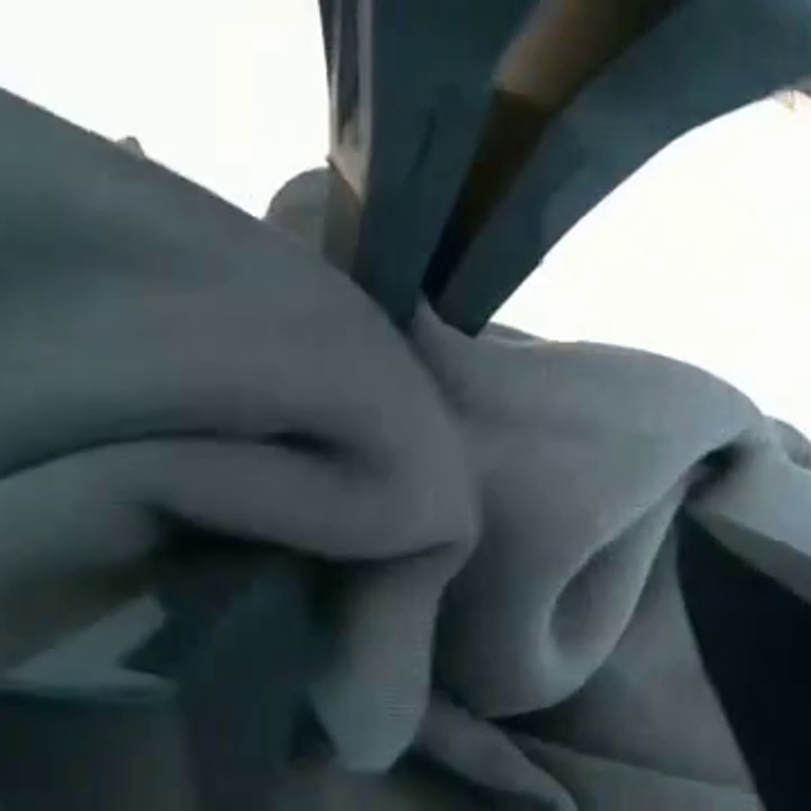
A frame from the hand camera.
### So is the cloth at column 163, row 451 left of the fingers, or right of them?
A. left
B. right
A. left

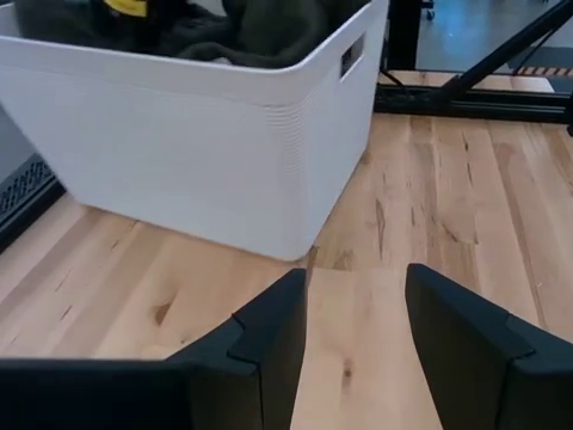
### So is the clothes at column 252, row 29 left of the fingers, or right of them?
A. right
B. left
B. left

